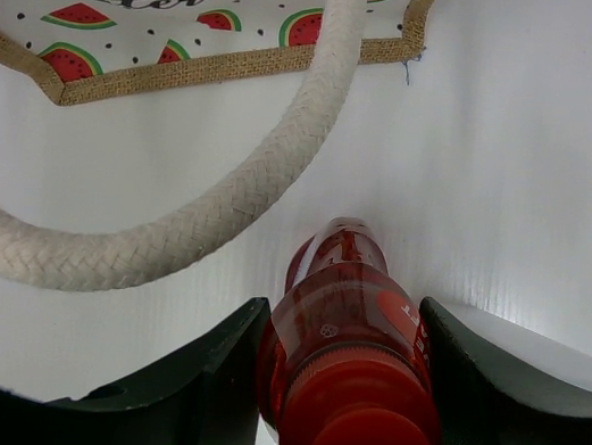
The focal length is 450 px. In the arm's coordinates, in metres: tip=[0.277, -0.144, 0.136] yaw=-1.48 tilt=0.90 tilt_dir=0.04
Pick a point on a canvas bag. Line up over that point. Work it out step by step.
Canvas bag: at (56, 260)
Spot straight below the gripper: (341, 309)
Error right in the picture ≈ -0.052 m
Error up in the picture ≈ 0.016 m
Picture right, in the arm's axes = (cos(yaw), sin(yaw)) = (cos(-1.48), sin(-1.48)) = (0.091, -0.996)
Picture up, in the arm's axes = (-sin(yaw), cos(yaw)) = (0.996, 0.091)
Move = error right × picture right + error up × picture up = -0.052 × (0.091, -0.996) + 0.016 × (0.996, 0.091) = (0.011, 0.053) m
Goal = tip + move = (0.277, -0.144) + (0.011, 0.053) = (0.288, -0.091) m
Distance to move = √(0.011² + 0.053²) = 0.054 m
Lined up to begin with (within 0.02 m)? 0.054 ≥ 0.02, so no
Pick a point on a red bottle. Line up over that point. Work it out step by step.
Red bottle: at (344, 387)
Spot straight below the gripper: (341, 309)
Error right in the picture ≈ -0.003 m
Error up in the picture ≈ -0.008 m
Picture right, in the arm's axes = (cos(yaw), sin(yaw)) = (cos(-1.48), sin(-1.48)) = (0.091, -0.996)
Picture up, in the arm's axes = (-sin(yaw), cos(yaw)) = (0.996, 0.091)
Move = error right × picture right + error up × picture up = -0.003 × (0.091, -0.996) + (-0.008) × (0.996, 0.091) = (-0.008, 0.002) m
Goal = tip + move = (0.277, -0.144) + (-0.008, 0.002) = (0.269, -0.142) m
Distance to move = √((-0.008)² + 0.002²) = 0.008 m
Lined up to begin with (within 0.02 m)? 0.008 < 0.02, so yes
